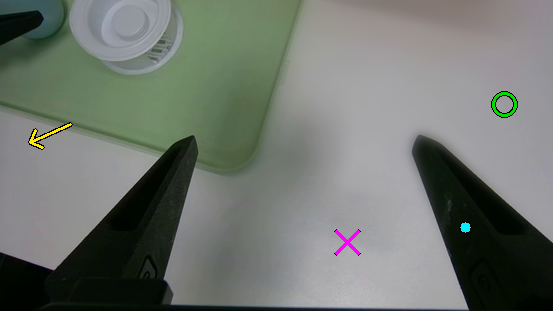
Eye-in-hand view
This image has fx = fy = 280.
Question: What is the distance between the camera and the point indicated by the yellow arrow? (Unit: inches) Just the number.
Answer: 12.3

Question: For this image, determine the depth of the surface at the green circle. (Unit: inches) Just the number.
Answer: 11.7

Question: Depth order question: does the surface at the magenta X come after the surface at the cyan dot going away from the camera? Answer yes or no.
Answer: Yes.

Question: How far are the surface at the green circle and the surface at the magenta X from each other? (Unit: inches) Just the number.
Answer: 8.8

